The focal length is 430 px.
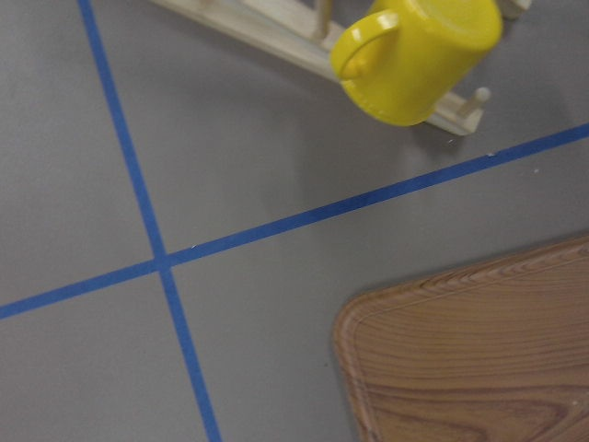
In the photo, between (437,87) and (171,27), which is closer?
(437,87)

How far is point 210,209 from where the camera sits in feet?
1.08

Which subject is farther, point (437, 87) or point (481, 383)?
point (481, 383)

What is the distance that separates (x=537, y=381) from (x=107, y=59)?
40.3cm

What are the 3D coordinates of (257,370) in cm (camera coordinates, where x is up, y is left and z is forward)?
(-11.2, 2.8, 32.3)

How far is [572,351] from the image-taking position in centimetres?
29.9

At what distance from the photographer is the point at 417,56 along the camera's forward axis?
0.23 m

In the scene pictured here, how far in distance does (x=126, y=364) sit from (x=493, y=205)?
30.4cm

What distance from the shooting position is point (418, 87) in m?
0.24

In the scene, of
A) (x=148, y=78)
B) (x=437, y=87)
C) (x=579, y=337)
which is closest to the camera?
(x=437, y=87)

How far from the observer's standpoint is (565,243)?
0.31 metres

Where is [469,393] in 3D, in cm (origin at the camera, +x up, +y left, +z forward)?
(-12.1, -12.4, 30.2)

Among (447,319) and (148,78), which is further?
(148,78)

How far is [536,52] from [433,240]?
164 millimetres

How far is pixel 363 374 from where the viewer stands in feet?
1.01

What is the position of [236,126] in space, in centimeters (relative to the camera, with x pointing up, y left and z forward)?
(7.5, 4.6, 33.3)

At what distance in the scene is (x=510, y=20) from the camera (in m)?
0.33

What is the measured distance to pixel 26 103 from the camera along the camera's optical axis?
34.2 cm

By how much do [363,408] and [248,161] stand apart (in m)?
0.20

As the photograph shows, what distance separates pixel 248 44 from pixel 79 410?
0.31m

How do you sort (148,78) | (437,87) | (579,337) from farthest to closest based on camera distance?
(148,78) → (579,337) → (437,87)

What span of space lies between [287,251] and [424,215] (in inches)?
4.22

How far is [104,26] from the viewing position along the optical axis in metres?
0.34
